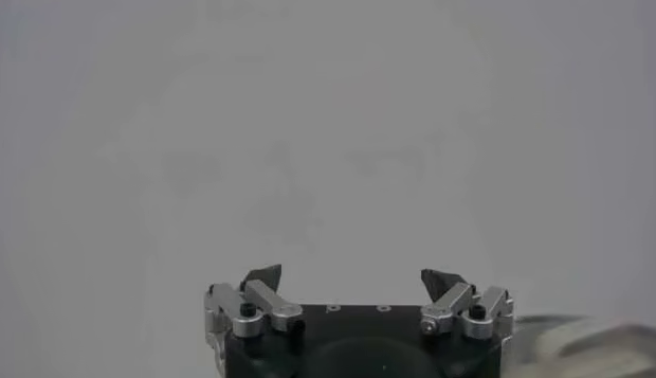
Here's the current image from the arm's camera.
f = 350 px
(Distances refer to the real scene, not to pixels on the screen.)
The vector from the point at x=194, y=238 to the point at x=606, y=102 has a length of 0.587 meters.
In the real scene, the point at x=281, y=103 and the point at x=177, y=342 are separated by 0.361 meters, point to point.
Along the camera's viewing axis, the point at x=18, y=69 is 0.453 meters out.
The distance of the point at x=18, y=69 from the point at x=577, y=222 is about 0.765 meters.
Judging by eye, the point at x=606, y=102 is 0.455 meters from the camera.
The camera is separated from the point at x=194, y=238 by 0.479 meters.
